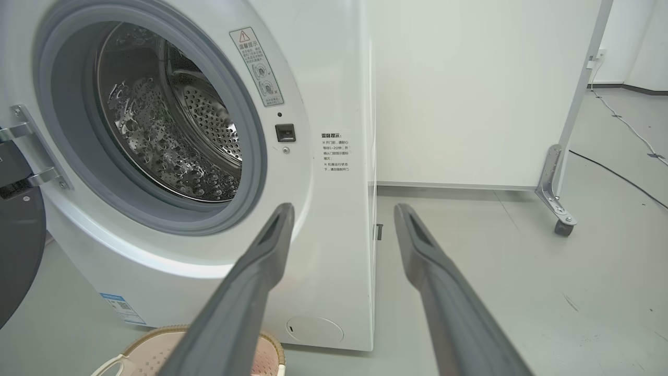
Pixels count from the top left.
Q: what is distance of the spot at pixel (447, 199) to the camera
Report lengths in mm. Leave out the unit.
A: 951
Q: Tell me the distance from the camera to the spot at pixel (407, 66). Report lengths in mm. Leave out the unit.
A: 730
Q: Which is the far one, the spot at pixel (269, 348) or the spot at pixel (584, 80)?
A: spot at pixel (584, 80)
Q: does the spot at pixel (587, 202) exceed 400mm in distance from the camera
(Y/N)
A: Y
Q: Guess how far the spot at pixel (83, 174) is from the lens. Report lengths in mm. Leave out the unit.
A: 365
Q: What's the depth of the spot at pixel (108, 86) in this frame, in mm? Leave out the unit.
A: 399
